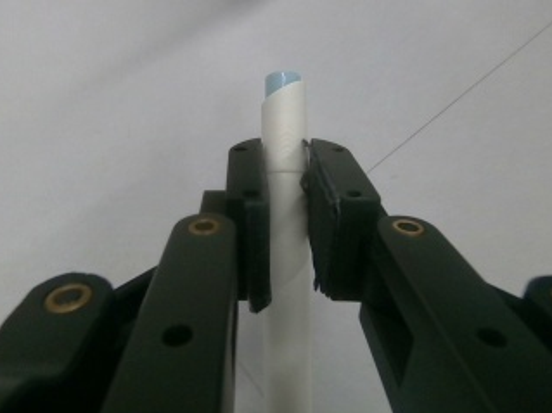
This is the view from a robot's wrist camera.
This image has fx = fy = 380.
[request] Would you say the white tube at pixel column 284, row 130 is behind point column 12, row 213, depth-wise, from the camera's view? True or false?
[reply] false
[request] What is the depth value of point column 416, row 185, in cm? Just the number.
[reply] 15.4
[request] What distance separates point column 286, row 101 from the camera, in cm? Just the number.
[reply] 11.0
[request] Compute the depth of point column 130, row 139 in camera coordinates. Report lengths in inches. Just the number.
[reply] 5.7
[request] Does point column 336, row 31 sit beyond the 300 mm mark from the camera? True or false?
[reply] false
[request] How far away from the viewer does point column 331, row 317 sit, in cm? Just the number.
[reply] 13.5
